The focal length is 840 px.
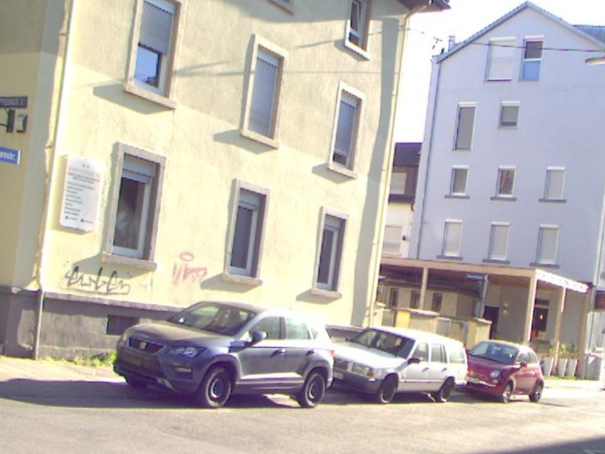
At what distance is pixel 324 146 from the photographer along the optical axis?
67.4 feet

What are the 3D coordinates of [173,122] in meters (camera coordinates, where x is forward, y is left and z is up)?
(16.49, 2.50, 1.93)

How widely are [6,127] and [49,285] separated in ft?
8.70

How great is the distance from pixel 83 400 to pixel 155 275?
4830 mm

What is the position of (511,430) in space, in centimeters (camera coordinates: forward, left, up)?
(1522, -386, -360)

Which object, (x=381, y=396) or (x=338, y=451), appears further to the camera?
(x=381, y=396)

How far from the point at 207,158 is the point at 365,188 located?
613 centimetres

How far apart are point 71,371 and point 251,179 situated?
620cm

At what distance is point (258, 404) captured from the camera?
14.3 metres

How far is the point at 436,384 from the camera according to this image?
61.9 feet

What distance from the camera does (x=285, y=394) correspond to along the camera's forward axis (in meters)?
13.8

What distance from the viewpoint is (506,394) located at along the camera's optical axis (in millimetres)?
21678

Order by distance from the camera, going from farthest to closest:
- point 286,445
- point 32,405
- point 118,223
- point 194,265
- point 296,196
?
point 296,196, point 194,265, point 118,223, point 32,405, point 286,445

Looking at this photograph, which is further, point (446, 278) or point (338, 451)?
point (446, 278)

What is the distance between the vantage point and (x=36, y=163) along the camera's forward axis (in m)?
14.0

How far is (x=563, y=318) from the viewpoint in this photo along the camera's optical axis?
38.3 m

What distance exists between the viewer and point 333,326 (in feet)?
69.1

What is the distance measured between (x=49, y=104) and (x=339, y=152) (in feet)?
29.0

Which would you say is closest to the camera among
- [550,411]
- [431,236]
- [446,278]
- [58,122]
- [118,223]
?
[58,122]

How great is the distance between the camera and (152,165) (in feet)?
52.7

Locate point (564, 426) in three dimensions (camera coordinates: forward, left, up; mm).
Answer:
(17428, -5517, -4034)

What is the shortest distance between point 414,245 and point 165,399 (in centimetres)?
3075
